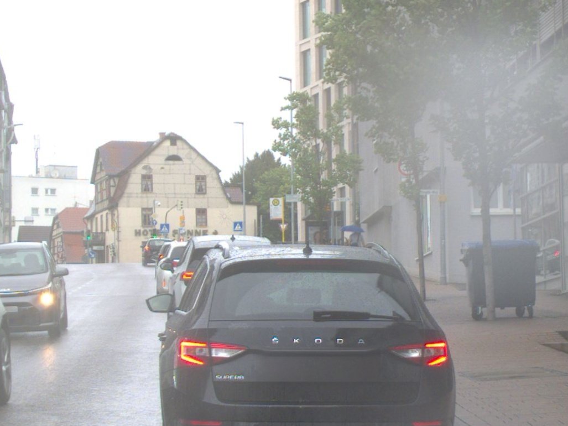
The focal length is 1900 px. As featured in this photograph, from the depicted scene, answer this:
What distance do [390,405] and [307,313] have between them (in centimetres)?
69

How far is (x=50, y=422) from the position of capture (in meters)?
14.6

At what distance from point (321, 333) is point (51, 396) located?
759 centimetres

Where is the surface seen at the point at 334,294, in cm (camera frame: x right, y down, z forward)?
(28, 44, 1045)

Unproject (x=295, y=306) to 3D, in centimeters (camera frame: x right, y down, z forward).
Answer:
(6, 52, 1052)

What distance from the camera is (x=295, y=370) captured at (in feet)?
34.3

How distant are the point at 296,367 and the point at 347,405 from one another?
0.36m

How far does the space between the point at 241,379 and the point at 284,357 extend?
0.88ft

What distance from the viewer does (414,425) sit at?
34.3ft

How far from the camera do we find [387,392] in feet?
34.2

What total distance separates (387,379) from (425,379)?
30 cm

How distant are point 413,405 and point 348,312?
0.63 m

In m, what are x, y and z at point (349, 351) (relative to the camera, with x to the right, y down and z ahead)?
(0.36, 0.76, 10.45)

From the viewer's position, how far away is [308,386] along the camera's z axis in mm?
10397

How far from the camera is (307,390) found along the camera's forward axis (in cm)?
1041

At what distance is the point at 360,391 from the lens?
1046 cm

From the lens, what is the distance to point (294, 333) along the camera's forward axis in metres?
10.4

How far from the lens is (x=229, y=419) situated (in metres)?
10.4
